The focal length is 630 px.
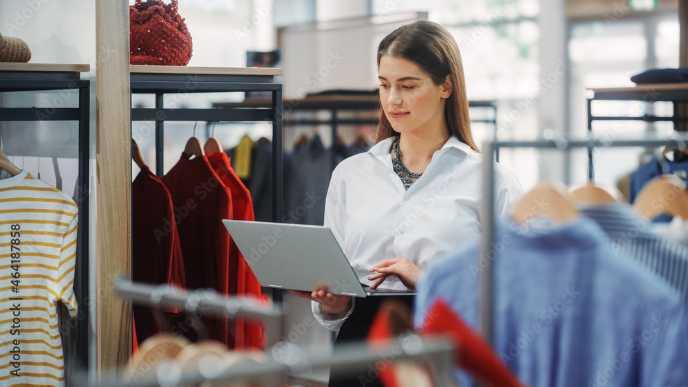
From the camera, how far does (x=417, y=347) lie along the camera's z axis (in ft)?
2.15

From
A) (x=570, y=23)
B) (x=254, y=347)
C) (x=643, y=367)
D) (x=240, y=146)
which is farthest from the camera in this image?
(x=570, y=23)

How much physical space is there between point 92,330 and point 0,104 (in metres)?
0.95

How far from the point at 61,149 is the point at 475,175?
158cm

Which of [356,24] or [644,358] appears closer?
[644,358]

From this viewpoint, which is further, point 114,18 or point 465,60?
point 465,60

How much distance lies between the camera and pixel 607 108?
185 inches

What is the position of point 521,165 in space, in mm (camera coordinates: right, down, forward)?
(1379, -219, 4875)

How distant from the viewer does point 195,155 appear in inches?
92.7

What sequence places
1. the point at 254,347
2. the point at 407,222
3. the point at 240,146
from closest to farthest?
the point at 407,222, the point at 254,347, the point at 240,146

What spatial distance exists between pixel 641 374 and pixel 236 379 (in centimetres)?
55

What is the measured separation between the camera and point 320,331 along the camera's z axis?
402cm

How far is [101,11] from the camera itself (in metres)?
1.77

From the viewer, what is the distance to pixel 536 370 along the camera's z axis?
871 mm

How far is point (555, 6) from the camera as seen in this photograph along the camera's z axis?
4793 millimetres

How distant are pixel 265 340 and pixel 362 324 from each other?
729 millimetres

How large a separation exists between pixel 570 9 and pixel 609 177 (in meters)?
1.32

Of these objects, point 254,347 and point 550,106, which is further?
point 550,106

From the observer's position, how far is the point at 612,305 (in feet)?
2.73

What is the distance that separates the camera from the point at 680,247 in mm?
855

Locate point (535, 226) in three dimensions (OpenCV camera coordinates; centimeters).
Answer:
(27, 5, 88)

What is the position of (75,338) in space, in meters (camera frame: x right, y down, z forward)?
(-0.92, 0.50, 2.16)

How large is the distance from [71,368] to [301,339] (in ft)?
6.58
